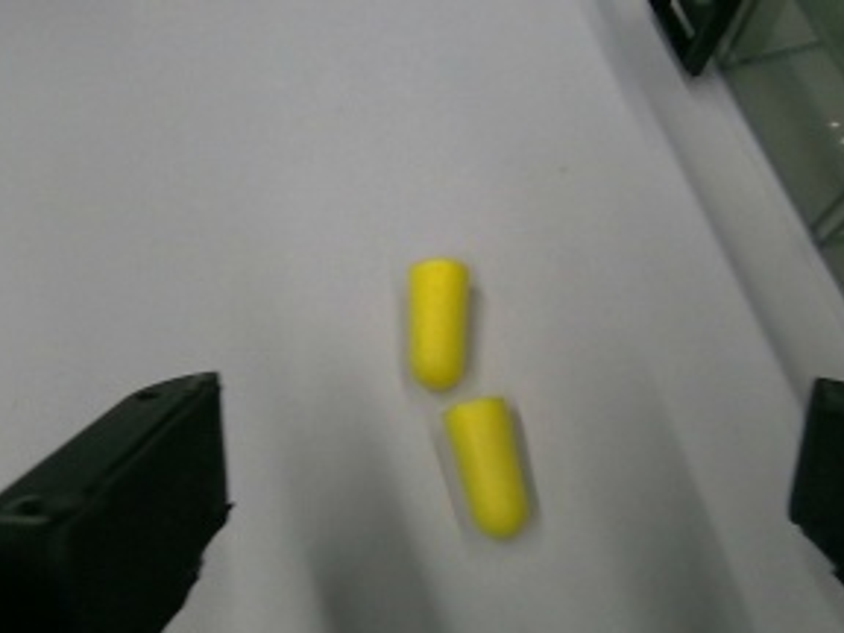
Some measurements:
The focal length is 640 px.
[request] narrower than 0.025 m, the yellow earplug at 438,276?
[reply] Yes
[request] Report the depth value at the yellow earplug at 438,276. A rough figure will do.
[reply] The yellow earplug at 438,276 is at a depth of 0.12 m.
